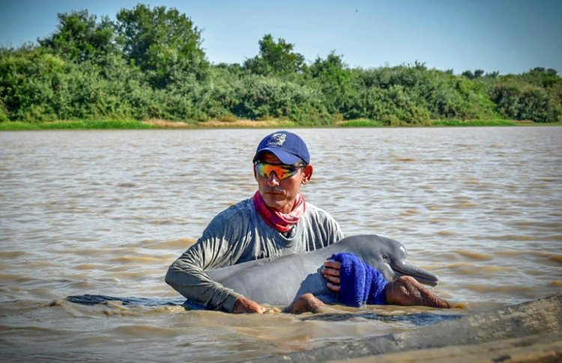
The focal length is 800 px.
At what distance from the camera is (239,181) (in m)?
12.6

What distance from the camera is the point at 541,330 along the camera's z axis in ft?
9.45

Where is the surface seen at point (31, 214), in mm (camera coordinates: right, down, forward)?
(-2742, 366, 8805)

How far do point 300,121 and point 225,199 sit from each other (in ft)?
121

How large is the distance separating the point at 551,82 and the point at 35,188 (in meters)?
55.5

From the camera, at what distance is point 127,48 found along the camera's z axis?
58906 mm

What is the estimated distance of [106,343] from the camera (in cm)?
387

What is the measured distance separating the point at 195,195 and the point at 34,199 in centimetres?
206

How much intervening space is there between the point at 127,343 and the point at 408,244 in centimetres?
355

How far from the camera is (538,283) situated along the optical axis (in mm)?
5410

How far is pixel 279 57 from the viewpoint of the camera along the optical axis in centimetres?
5822

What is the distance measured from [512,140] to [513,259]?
2311 cm

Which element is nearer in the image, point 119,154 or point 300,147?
point 300,147

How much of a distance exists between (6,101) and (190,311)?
37.9 m

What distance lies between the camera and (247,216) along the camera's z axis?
440cm

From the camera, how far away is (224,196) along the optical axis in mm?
10414

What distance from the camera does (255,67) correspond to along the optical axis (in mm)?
54969

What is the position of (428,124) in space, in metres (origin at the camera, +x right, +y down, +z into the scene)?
(9.28, -3.55, 50.34)

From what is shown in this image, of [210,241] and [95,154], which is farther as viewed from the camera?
[95,154]

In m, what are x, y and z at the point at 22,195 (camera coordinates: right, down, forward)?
(-3.45, 0.19, 10.73)

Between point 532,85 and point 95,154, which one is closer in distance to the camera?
point 95,154

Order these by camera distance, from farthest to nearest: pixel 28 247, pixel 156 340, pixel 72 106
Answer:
pixel 72 106, pixel 28 247, pixel 156 340

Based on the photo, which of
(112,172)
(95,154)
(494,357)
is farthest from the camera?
(95,154)
